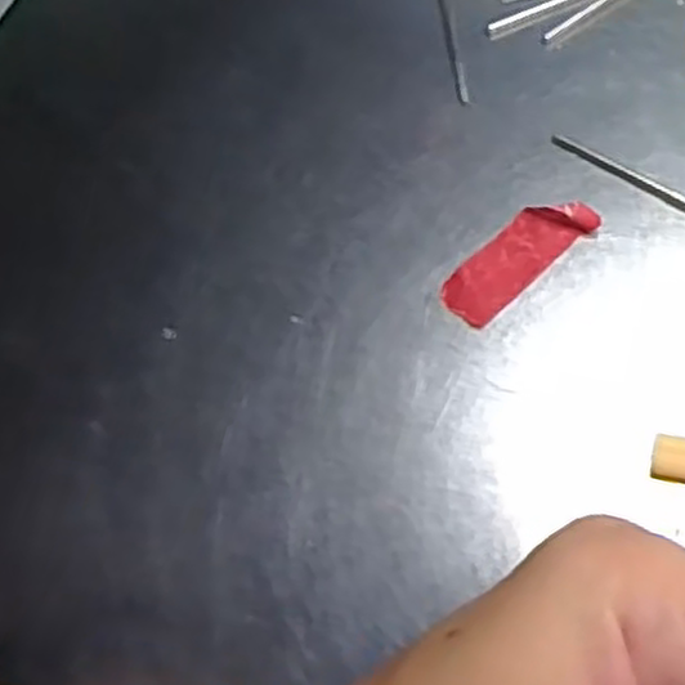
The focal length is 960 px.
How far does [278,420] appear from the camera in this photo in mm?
213

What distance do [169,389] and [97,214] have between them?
0.177 feet

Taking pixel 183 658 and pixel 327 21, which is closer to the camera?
pixel 183 658

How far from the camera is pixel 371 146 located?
0.778 ft

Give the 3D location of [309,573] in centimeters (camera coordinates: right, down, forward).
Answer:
(-0.6, 4.5, 20.0)

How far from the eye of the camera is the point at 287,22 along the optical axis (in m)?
0.262

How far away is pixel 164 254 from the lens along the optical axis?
0.235 meters

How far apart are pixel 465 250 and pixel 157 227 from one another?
0.075m

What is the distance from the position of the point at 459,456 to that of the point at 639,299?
0.173 ft

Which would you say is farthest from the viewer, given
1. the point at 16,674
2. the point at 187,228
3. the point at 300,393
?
the point at 187,228

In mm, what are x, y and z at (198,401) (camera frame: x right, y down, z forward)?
(-30, 12, 218)

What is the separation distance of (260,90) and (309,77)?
1.3 centimetres

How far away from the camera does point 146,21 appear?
27.2 centimetres

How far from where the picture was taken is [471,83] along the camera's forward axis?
0.233 meters

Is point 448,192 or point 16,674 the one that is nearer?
point 16,674

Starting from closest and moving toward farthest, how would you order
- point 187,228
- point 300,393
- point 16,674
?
1. point 16,674
2. point 300,393
3. point 187,228

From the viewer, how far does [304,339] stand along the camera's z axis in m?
0.218

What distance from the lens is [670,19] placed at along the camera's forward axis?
9.03 inches

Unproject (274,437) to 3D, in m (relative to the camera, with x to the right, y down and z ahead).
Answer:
(-0.013, 0.019, 0.212)

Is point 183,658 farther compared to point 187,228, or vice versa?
point 187,228

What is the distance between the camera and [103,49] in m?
0.269

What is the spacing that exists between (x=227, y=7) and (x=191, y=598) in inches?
6.22

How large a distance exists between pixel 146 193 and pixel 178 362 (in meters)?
0.049
